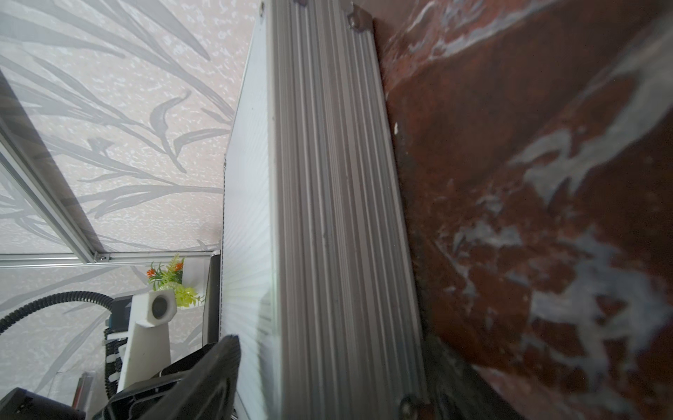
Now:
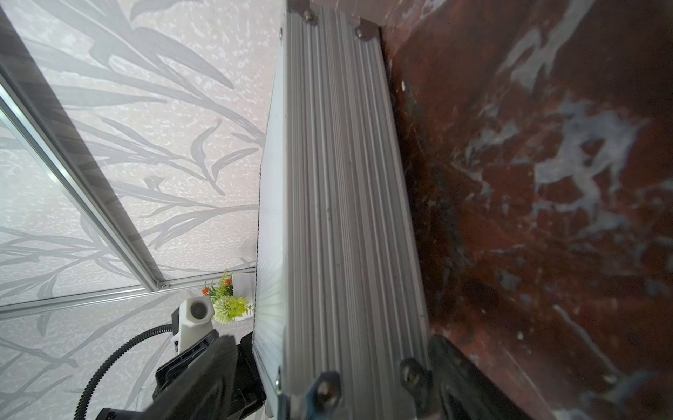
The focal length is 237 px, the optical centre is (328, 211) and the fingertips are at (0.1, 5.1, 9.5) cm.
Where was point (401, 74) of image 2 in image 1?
[395, 113]
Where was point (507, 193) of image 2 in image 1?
[493, 307]
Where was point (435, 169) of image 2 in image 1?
[416, 239]
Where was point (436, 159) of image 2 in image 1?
[419, 229]
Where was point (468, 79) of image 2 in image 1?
[472, 154]
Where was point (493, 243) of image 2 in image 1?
[468, 354]
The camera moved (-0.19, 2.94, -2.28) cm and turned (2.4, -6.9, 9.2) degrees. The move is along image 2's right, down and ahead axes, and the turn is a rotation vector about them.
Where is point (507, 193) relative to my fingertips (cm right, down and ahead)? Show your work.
In image 1: (493, 307)
Lens distortion: small
With the camera's turn undone = (493, 307) rotated by (-2.4, 6.9, -9.2) degrees = (559, 296)
Disparity in y = 296 - 193 = 103 px
Pixels from centre = 296 - 211 = 85 px
Depth = (focal length × move down - pixels from centre × move ahead) / disparity = (237 × 2.94 - 85 × (-2.28)) / 103 = (696.78 - (-193.8)) / 103 = 890.58 / 103 = 8.6 cm
Right of the camera = (x - centre x) × depth / focal length = (507 - 328) × 8.6 / 237 = 6.5 cm
Down from the camera = (y - centre y) × depth / focal length = (193 - 211) × 8.6 / 237 = -0.7 cm
From the fingertips = (right, down, depth) - fingertips = (6.5, -0.7, 8.6) - (0.1, 5.1, 9.5) = (6.4, -5.8, -0.9) cm
Is that point where the fingertips would close? no
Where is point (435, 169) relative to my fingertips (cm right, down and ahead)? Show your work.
In image 1: (416, 239)
Lens distortion: small
With the camera's turn undone = (416, 239) rotated by (-2.4, 6.9, -9.2) degrees = (455, 233)
Disparity in y = 233 - 169 = 64 px
Pixels from centre = 233 - 211 = 22 px
Depth = (focal length × move down - pixels from centre × move ahead) / disparity = (237 × 2.94 - 22 × (-2.28)) / 64 = (696.78 - (-50.16)) / 64 = 746.94 / 64 = 11.7 cm
Right of the camera ≈ 5.3 cm
Down from the camera ≈ -1.9 cm
From the fingertips = (right, down, depth) - fingertips = (5.3, -1.9, 11.7) - (0.1, 5.1, 9.5) = (5.2, -7.0, 2.2) cm
Is that point where the fingertips would close? no
